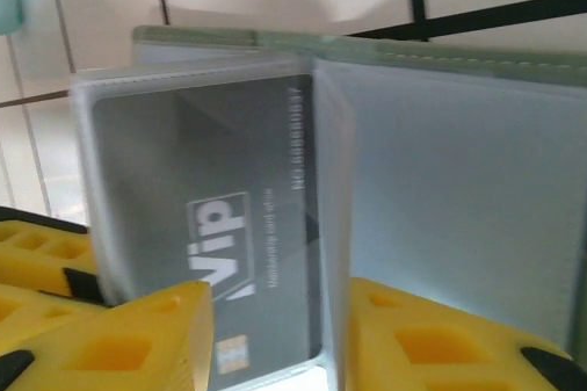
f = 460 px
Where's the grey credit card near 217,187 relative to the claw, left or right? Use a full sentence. Relative to the end effector, the grey credit card near 217,187 falls on the left.
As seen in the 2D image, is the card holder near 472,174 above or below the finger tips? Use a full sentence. The card holder near 472,174 appears above the finger tips in the 2D image.
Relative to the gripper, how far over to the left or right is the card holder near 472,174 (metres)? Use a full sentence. The sideways correction needed to align the end effector with the card holder near 472,174 is 0.040 metres right.
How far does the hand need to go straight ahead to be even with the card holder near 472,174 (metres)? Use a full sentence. The gripper's remaining advance to be level with the card holder near 472,174 is 0.010 metres.
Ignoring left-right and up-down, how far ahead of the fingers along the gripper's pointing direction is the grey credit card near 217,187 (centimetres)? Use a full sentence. Along the gripper's pointing direction, the grey credit card near 217,187 lies ahead of the fingertips by 1.3 centimetres.
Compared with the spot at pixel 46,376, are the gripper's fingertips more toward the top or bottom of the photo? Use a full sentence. The gripper's fingertips are nearer the top of the photo than the spot at pixel 46,376.
